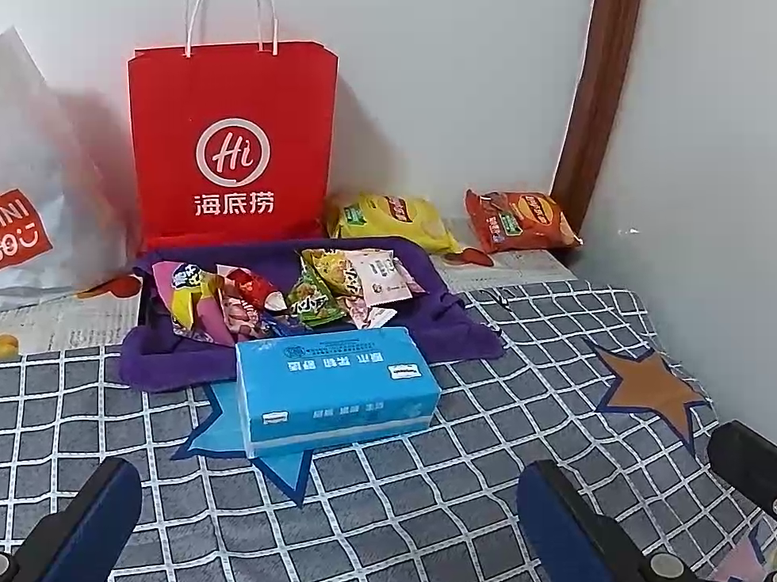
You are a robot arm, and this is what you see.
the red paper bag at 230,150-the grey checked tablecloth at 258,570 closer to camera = grey checked tablecloth
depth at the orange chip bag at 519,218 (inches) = 28.2
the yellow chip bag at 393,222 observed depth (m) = 0.656
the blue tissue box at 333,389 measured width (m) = 0.090
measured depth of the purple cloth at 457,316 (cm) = 50.1
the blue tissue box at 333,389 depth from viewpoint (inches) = 14.6
